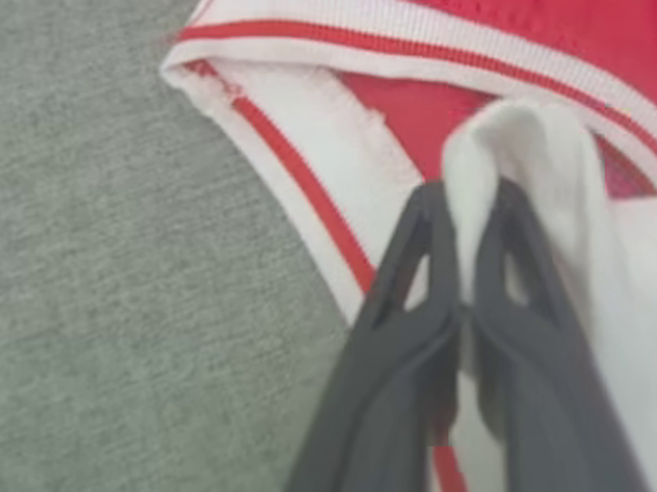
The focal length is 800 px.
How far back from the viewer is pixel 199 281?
0.484ft

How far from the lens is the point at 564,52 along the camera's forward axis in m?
0.14

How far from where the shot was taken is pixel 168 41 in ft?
0.54

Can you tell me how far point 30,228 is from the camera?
15.6 cm

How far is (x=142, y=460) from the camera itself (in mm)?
140

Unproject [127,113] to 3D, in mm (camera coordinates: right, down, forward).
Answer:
(-37, -26, 161)

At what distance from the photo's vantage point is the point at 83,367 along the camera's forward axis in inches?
5.76

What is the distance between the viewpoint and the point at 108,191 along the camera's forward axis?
15.6 cm

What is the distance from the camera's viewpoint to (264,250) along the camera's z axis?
14.7 cm

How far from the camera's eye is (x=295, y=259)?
0.15 m

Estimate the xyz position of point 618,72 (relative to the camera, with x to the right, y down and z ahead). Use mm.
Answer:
(54, -32, 141)
